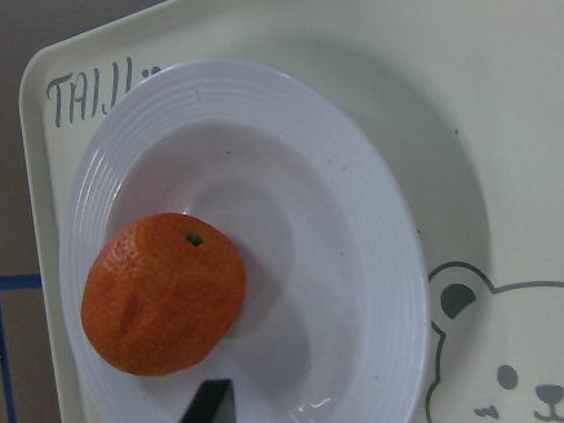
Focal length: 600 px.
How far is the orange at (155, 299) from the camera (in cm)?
26.8
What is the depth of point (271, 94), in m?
0.269
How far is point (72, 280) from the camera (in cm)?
35.1
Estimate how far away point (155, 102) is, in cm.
29.8
